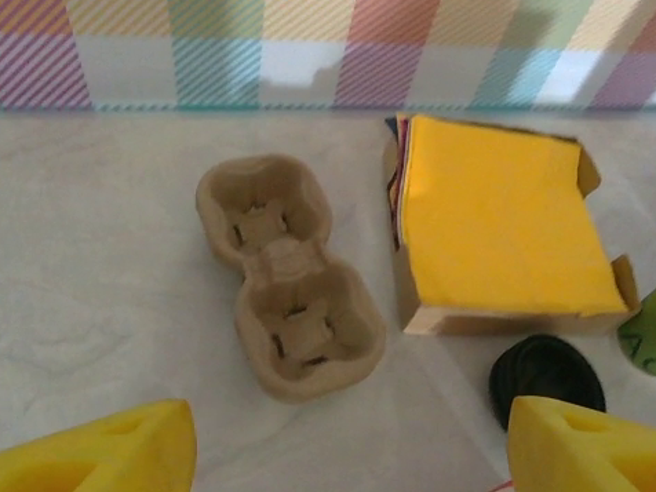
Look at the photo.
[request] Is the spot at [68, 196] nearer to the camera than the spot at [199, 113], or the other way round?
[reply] the spot at [68, 196]
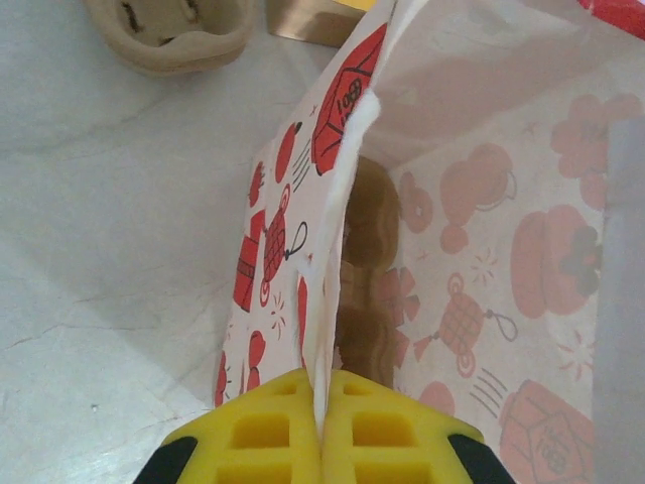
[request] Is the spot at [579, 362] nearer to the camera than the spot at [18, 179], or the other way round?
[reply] the spot at [579, 362]
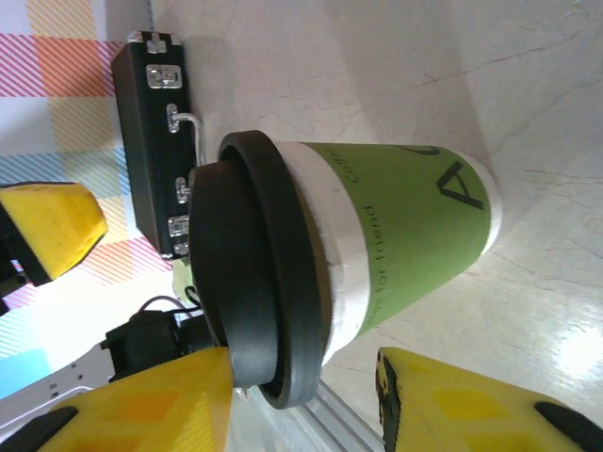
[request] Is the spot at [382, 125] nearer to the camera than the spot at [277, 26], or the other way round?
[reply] the spot at [382, 125]
